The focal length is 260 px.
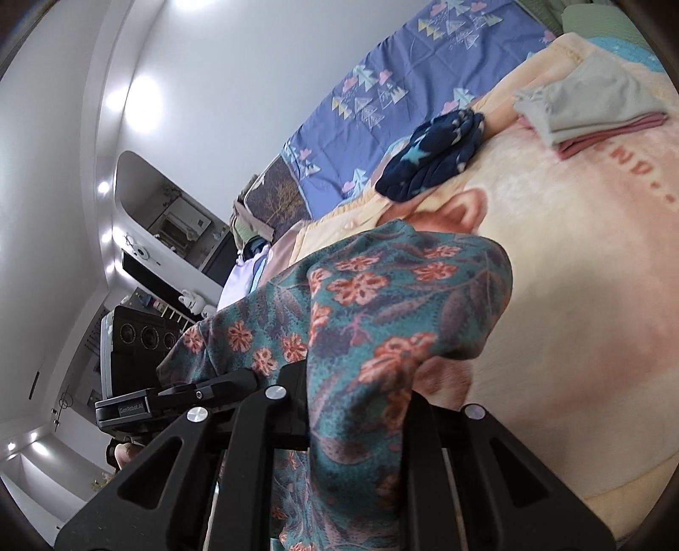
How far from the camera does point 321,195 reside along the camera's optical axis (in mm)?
1264

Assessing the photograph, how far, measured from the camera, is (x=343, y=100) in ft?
3.45

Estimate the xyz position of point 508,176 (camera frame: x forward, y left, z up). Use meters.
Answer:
(0.293, -0.245, 0.140)

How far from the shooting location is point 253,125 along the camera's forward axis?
1414 millimetres

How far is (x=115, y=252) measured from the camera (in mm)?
3097

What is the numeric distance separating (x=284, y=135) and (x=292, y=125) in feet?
0.29

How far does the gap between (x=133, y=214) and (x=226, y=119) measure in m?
2.65

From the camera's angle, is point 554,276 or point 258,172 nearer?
point 554,276

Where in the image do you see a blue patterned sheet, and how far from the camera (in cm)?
[403,98], 91.1 cm

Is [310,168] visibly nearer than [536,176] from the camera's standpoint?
No

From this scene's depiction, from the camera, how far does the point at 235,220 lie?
1796 millimetres

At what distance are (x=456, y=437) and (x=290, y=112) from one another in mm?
1622

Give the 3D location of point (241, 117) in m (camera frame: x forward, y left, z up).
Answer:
(1.384, 0.617, 1.024)

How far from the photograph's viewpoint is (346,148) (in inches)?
45.60

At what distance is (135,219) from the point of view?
2.87m

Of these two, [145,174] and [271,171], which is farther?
[145,174]

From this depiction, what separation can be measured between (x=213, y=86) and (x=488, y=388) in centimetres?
192.6

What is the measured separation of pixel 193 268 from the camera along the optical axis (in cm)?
299.6
